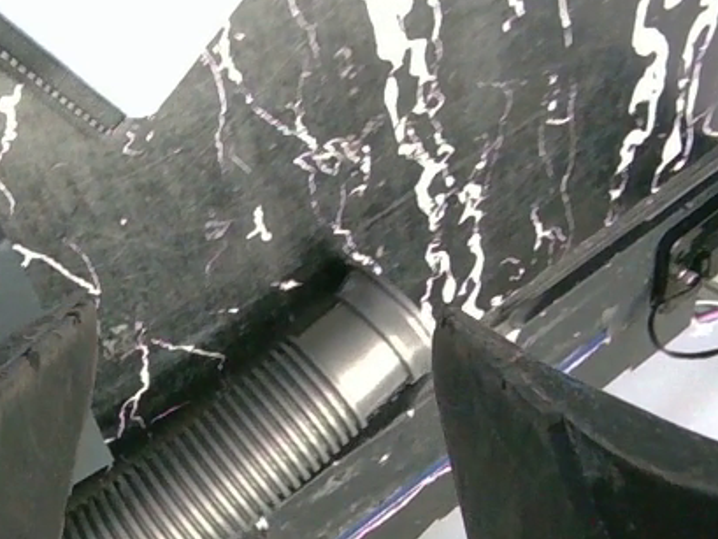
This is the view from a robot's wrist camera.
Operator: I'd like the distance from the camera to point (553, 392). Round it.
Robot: 10 cm
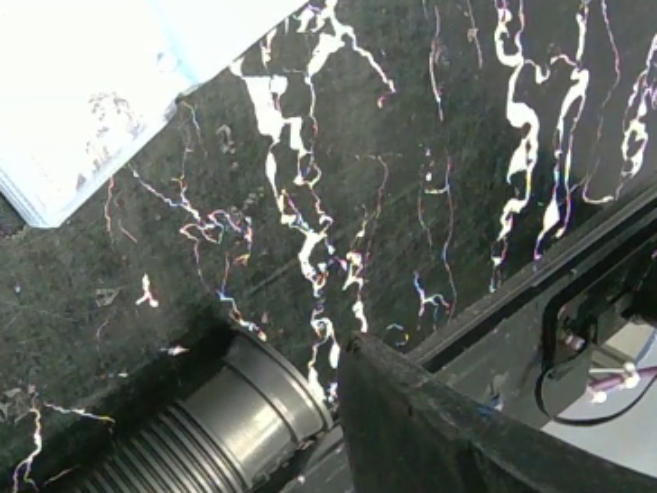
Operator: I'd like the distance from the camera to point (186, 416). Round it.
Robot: 30 cm
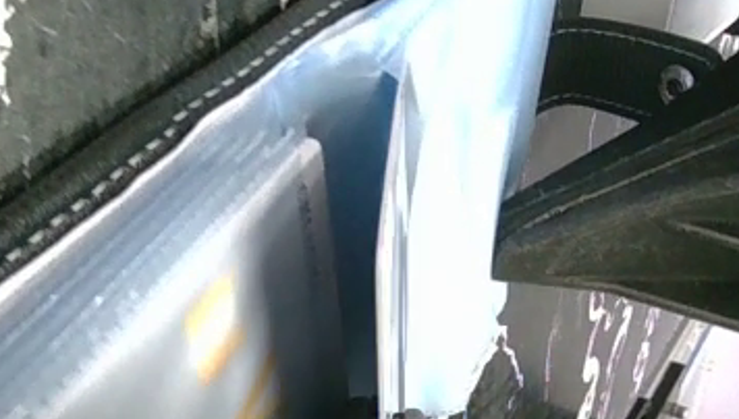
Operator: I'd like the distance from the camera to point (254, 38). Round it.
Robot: 12 cm
